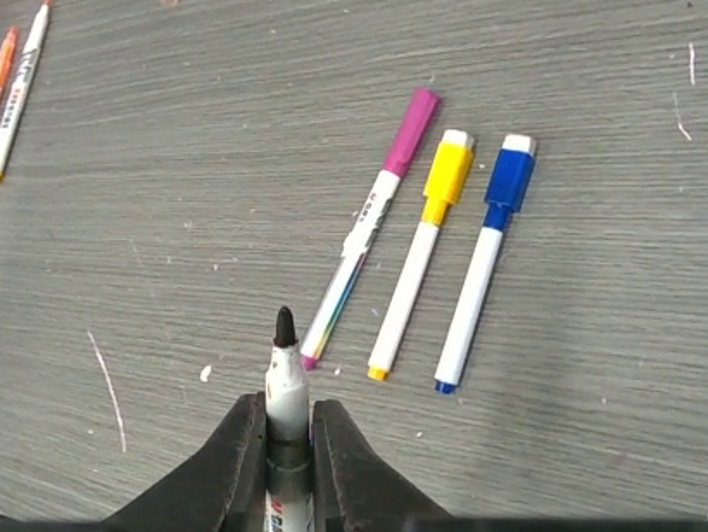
[request] Along the viewing direction, how far away is the uncapped white pen at <285, 363>? Round it.
[reply] 12 cm.
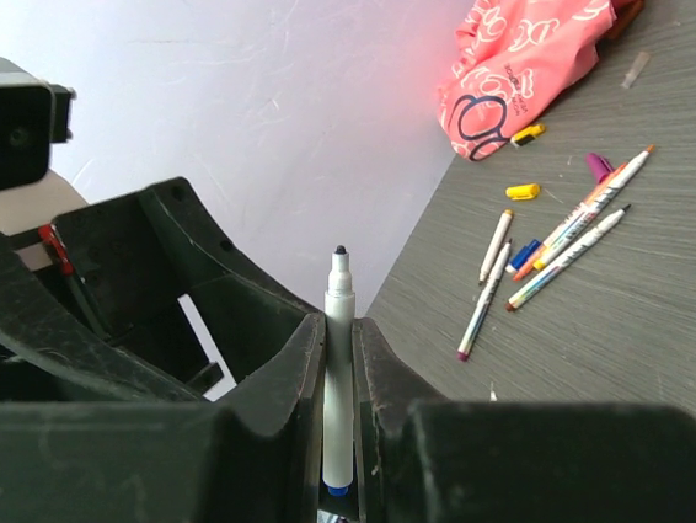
[request] Along the viewing direction, how far away is the yellow cap at <523, 191>? Round it.
[reply] 51 cm.
